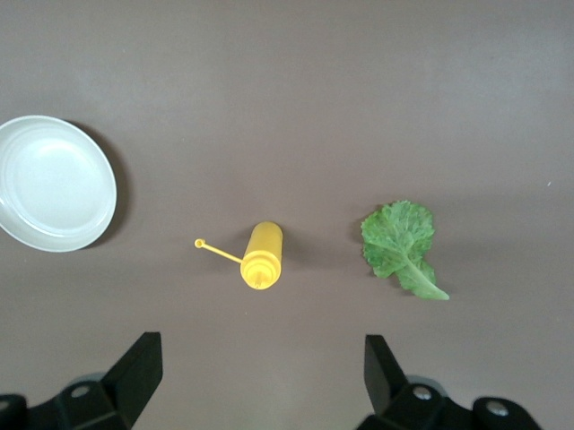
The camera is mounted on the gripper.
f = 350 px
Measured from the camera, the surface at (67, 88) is 48.9 centimetres away.
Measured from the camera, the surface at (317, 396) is 60.9 centimetres away.
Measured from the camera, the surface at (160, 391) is 60.9 centimetres away.
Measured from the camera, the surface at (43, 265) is 55.3 centimetres away.
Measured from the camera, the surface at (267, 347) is 58.6 centimetres away.
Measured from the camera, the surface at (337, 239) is 53.9 centimetres away.
